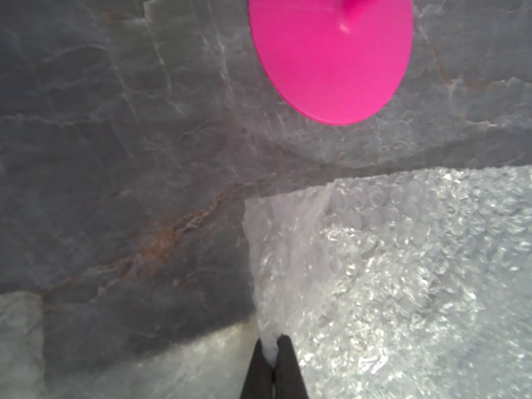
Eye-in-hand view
the bubble wrap at (431, 280) approach depth from the jaw tips (mm) ... 39
side shift to align with the bubble wrap at (431, 280) (mm; positive means left) ... -89
